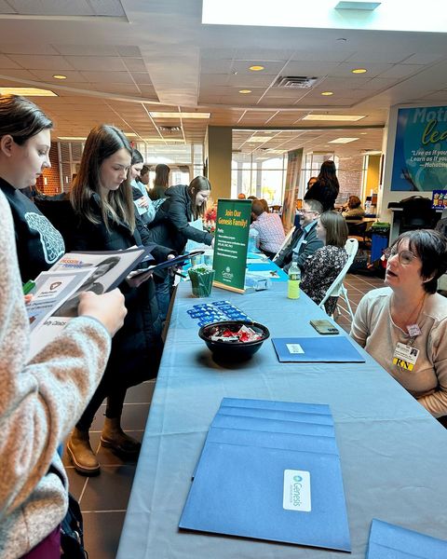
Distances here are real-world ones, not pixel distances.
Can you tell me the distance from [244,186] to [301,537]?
1790 cm

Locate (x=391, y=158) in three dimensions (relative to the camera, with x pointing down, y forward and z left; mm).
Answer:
(-2374, 8008, -3310)

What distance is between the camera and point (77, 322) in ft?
1.94

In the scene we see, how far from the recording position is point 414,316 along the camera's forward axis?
5.32 feet

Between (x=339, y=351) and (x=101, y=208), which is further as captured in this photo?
(x=101, y=208)

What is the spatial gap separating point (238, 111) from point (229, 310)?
7473 mm

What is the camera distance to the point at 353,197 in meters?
10.4

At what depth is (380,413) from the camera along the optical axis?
3.49 feet

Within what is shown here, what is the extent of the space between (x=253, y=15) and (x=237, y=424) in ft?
13.5

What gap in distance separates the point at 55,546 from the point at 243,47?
4.99 m

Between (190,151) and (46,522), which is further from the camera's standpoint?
(190,151)

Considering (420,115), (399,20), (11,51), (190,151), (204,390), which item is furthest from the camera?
(190,151)

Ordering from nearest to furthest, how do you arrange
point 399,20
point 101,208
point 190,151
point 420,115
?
point 101,208
point 399,20
point 420,115
point 190,151

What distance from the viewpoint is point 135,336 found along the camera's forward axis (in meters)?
1.80

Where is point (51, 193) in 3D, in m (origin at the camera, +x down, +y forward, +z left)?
(-3.04, 14.34, 6.06)

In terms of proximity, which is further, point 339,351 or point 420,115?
point 420,115

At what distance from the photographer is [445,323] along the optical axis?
148 centimetres

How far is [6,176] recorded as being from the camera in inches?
53.4

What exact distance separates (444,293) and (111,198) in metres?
4.68

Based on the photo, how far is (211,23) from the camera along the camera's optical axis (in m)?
3.88

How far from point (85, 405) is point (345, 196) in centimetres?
2122

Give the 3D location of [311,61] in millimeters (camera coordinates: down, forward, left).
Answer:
(-2697, 5023, -1087)

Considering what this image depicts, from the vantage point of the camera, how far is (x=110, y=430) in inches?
81.7
